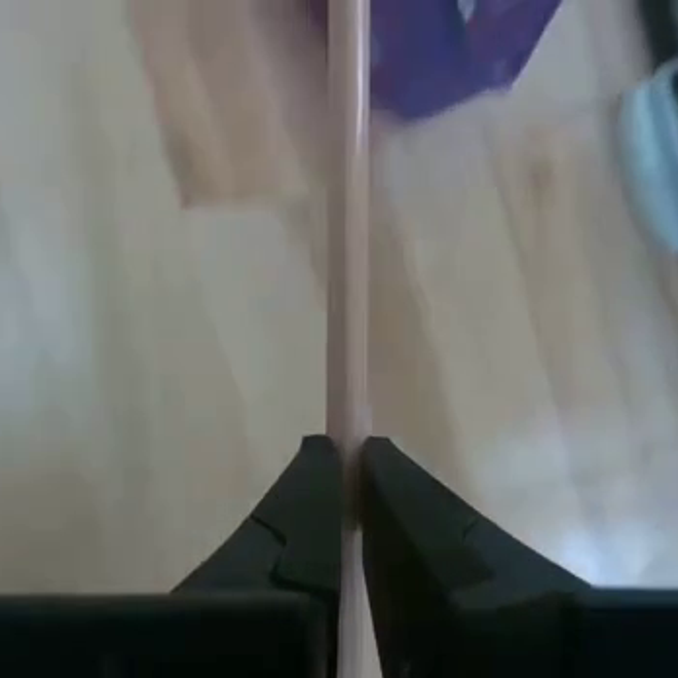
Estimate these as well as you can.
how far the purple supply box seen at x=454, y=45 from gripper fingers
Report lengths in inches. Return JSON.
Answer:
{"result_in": 5}
